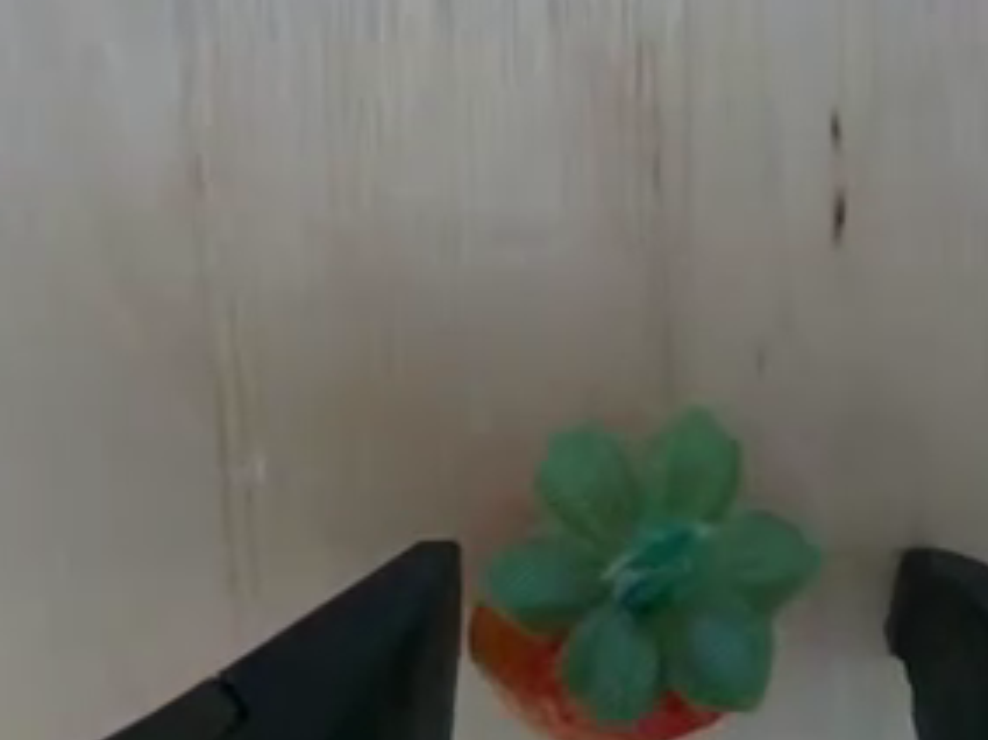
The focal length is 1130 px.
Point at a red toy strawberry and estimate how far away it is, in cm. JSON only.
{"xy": [623, 619], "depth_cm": 9.7}
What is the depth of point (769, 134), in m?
0.096
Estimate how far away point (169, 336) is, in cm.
10.5
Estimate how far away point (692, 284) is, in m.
0.100
